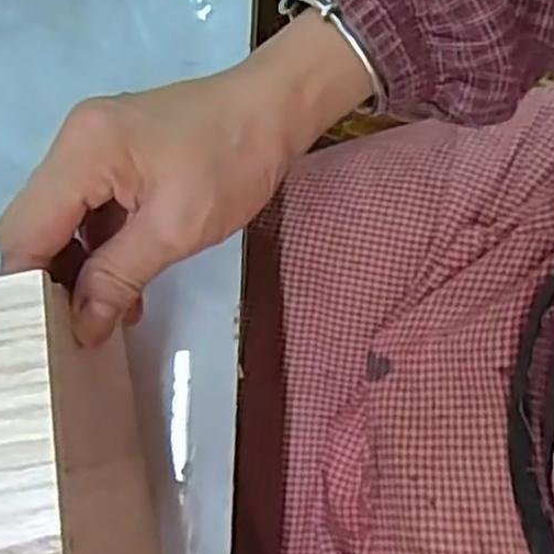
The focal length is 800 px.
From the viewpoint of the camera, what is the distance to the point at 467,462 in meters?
0.393

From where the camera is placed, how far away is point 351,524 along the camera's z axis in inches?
17.85

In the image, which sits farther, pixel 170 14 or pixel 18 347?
pixel 170 14

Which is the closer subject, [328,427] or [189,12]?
[189,12]

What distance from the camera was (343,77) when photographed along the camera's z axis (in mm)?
274

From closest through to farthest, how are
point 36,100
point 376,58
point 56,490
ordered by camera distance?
point 56,490, point 376,58, point 36,100

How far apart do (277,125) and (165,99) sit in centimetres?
3.9

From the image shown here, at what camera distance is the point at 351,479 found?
45.9 centimetres

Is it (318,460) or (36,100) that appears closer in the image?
(36,100)

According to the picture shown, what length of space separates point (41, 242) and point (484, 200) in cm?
24.8

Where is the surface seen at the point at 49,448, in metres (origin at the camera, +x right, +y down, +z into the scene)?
(-0.062, 0.046, 0.230)

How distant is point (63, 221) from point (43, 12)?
0.162 metres

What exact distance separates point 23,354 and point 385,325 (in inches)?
9.44

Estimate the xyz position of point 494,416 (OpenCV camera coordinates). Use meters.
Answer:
(0.102, 0.064, 0.386)

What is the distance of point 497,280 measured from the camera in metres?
0.392

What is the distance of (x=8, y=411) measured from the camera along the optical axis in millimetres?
232

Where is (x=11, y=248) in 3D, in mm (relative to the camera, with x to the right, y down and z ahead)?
(-85, -10, 261)

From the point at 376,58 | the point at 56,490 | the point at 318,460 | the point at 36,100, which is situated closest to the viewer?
the point at 56,490

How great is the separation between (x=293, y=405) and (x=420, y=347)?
0.305 feet

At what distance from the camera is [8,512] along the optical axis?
22.7cm

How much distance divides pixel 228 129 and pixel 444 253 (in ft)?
0.643

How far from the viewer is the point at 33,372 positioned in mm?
234

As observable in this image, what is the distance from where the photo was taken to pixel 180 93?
27.1cm
